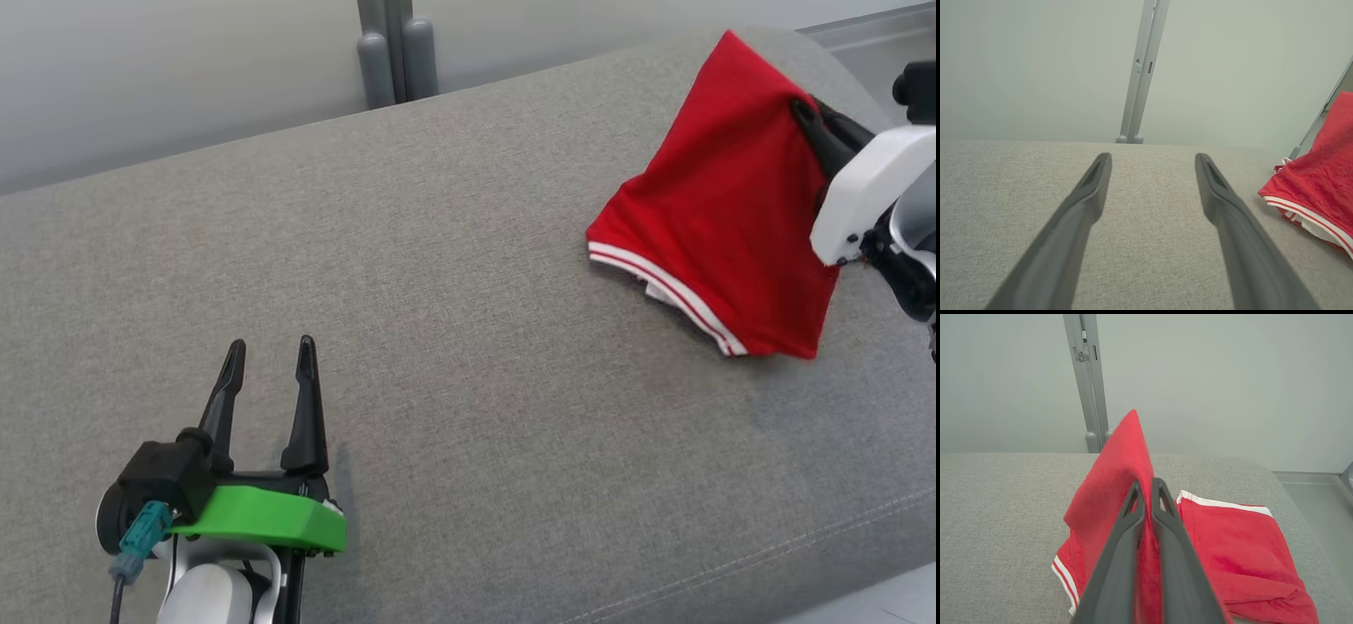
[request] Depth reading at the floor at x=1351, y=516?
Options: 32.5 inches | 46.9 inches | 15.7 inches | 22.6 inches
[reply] 32.5 inches
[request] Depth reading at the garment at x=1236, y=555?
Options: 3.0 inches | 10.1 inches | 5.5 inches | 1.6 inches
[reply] 10.1 inches
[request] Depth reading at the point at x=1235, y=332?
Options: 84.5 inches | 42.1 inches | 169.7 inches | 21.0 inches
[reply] 21.0 inches
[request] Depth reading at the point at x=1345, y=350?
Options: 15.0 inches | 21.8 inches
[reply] 21.8 inches
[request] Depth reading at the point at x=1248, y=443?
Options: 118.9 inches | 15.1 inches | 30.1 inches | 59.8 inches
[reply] 30.1 inches
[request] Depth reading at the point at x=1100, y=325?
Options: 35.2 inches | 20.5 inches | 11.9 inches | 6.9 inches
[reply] 20.5 inches
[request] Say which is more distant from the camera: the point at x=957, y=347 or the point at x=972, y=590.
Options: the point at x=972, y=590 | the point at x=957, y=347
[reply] the point at x=957, y=347
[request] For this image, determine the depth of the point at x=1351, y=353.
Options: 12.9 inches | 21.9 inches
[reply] 21.9 inches
